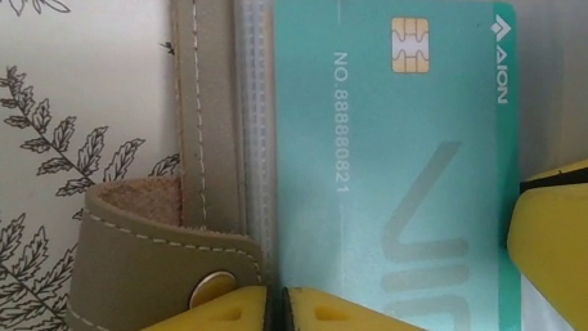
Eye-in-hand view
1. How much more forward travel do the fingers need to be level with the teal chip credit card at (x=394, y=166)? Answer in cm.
About 1.6 centimeters along the axis.
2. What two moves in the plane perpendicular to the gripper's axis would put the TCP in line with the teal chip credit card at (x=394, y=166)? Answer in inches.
Move the gripper 0.9 inches to the right and 0.9 inches up.
